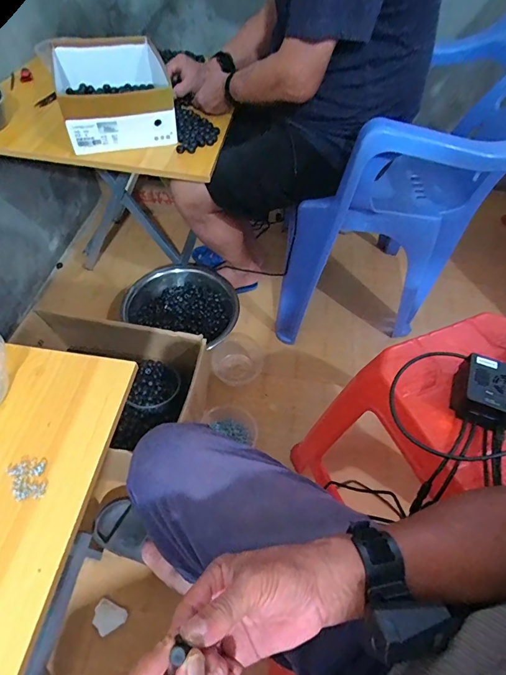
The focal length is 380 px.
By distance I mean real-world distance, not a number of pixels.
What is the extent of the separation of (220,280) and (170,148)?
1.341 feet

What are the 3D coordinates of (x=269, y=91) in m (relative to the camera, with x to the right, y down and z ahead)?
(0.028, -0.418, 0.644)

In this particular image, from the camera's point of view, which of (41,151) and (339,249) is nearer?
(41,151)

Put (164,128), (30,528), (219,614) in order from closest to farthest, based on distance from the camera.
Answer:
(219,614) → (30,528) → (164,128)

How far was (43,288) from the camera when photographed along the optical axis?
1.133 metres

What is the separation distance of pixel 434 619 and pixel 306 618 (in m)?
0.097

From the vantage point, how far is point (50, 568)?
1.155ft

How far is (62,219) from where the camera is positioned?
1.156 metres

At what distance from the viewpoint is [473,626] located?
299 millimetres

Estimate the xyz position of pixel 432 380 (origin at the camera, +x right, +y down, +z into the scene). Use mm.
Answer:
(253, 61, 533)

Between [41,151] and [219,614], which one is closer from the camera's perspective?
[219,614]

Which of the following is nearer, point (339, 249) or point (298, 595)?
point (298, 595)

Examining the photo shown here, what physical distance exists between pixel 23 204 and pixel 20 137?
0.851 feet

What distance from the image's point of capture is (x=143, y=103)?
696mm

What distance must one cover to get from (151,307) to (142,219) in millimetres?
239

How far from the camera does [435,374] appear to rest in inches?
21.19

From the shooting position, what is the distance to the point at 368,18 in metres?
0.512

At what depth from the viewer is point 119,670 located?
2.241 ft

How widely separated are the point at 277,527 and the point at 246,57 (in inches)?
36.63

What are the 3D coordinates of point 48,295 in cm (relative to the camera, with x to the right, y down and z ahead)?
(-62.1, -12.8, 115.3)

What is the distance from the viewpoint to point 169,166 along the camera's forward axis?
738mm

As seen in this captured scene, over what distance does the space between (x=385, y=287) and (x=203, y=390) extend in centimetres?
72.0

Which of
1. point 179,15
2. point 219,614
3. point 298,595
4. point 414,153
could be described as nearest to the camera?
point 219,614
